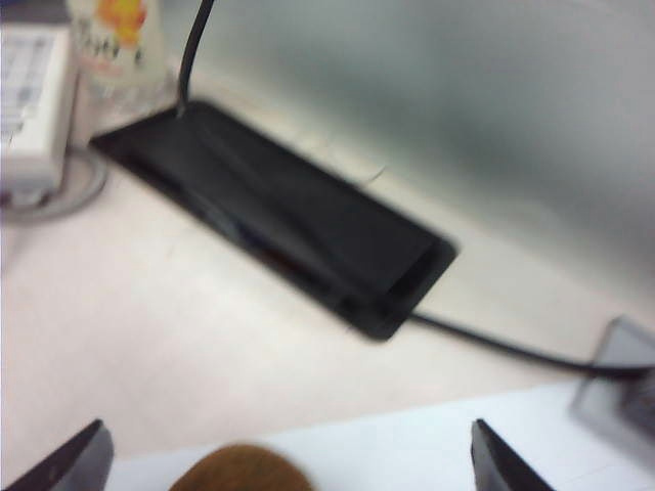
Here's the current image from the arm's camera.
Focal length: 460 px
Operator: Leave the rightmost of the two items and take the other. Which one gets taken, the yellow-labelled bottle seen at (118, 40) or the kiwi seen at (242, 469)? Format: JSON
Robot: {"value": "the yellow-labelled bottle"}
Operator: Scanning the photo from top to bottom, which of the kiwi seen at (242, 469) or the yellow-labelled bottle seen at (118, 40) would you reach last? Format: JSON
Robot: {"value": "the kiwi"}
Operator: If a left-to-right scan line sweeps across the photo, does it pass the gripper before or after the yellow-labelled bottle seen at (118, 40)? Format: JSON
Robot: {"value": "after"}
